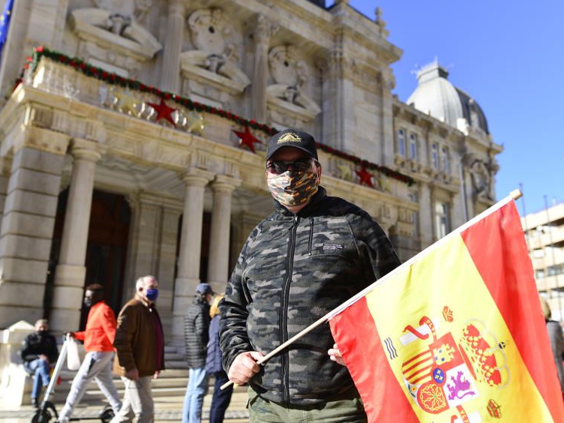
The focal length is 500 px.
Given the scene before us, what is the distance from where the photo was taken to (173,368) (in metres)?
12.7

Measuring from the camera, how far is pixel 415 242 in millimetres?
21958

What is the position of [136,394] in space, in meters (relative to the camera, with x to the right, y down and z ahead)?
(-1.61, 2.03, 5.57)

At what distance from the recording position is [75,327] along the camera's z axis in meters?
12.0

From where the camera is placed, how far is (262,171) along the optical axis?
16201 millimetres

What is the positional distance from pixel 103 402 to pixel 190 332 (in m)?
4.10

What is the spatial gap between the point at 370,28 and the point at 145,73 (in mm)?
12960

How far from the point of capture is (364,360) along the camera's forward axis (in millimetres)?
2254

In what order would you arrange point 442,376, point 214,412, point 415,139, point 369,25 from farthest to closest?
1. point 415,139
2. point 369,25
3. point 214,412
4. point 442,376

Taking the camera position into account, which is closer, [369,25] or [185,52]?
[185,52]

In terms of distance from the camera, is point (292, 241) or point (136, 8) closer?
point (292, 241)

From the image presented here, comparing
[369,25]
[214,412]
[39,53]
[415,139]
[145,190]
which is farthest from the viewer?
[415,139]

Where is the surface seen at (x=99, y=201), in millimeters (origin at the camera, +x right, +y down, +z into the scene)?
(-6439, -361, 17645)

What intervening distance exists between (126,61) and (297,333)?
1834cm

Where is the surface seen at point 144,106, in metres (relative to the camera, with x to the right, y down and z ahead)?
(-3.94, -3.02, 14.27)

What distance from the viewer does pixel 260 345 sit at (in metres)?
2.52

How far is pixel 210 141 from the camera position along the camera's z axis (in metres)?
15.0

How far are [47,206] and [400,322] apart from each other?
11.9m

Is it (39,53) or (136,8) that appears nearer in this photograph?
(39,53)

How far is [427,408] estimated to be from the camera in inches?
85.9

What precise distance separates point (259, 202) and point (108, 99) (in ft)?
23.7

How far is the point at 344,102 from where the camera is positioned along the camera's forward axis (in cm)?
2392

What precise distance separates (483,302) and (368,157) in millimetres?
22543
